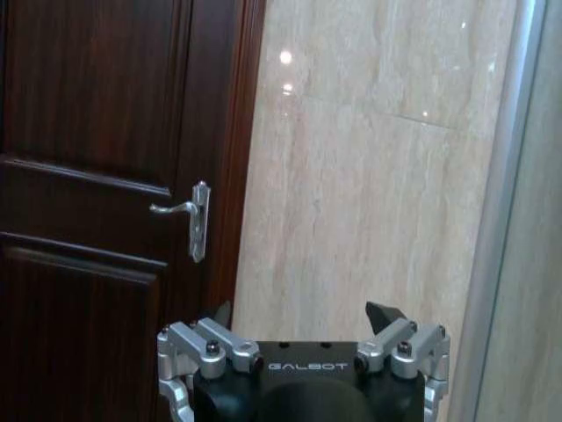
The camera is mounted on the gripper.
Would pixel (335, 32) be farther from the viewpoint than pixel (103, 169)? No
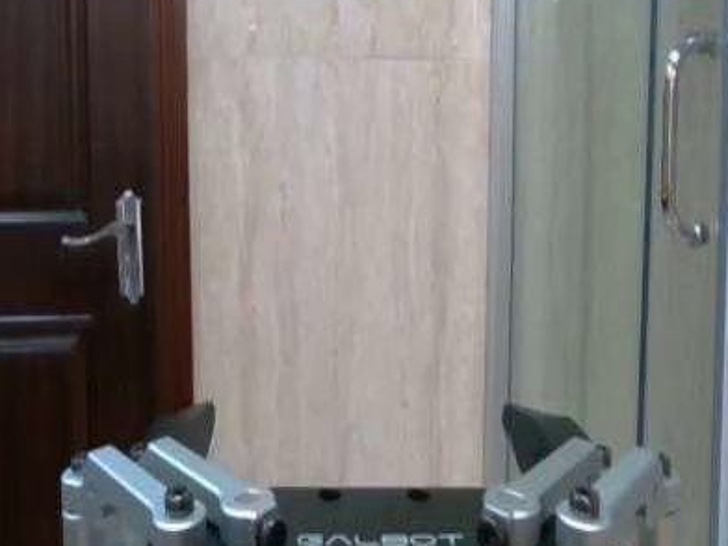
Would pixel (316, 533) be farther from the viewpoint than pixel (64, 389)? No
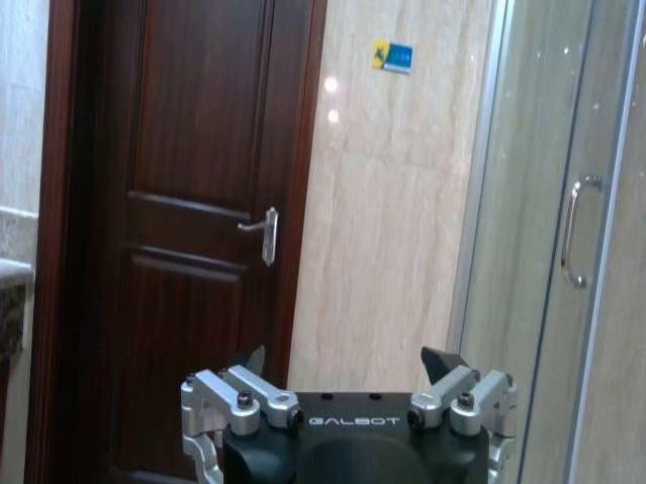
Would pixel (323, 448) be farther from the viewpoint than pixel (275, 352)? No
